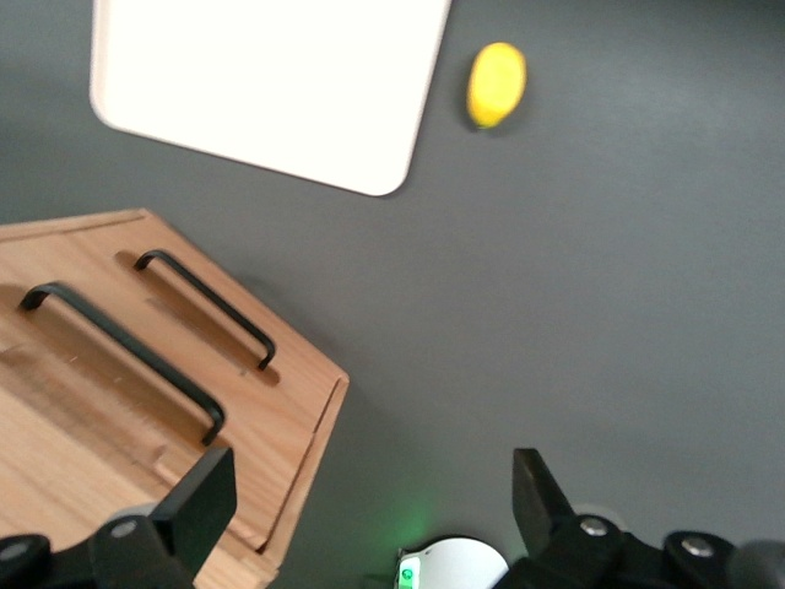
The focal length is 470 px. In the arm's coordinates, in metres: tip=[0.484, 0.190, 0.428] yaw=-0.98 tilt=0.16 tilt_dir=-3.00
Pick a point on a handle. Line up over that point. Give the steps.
Handle: at (33, 297)
Going straight down, the gripper lands at: (416, 241)
Gap right in the image ≈ -0.263 m
Gap up in the image ≈ 0.007 m, after correcting for the viewing angle (in raw pixels, the point is below the landing spot)
Image right, in the arm's axes = (cos(yaw), sin(yaw)) = (cos(-0.98), sin(-0.98)) = (0.557, -0.830)
Image up, in the arm's axes = (-sin(yaw), cos(yaw)) = (0.830, 0.557)
Move = gap right × image right + gap up × image up = -0.263 × (0.557, -0.830) + 0.007 × (0.830, 0.557) = (-0.141, 0.222) m
Target = tip + move = (0.484, 0.190) + (-0.141, 0.222) = (0.343, 0.412) m
Length of the move = √((-0.141)² + 0.222²) = 0.263 m
Lined up already (within 0.02 m)? 0.263 ≥ 0.02, so no
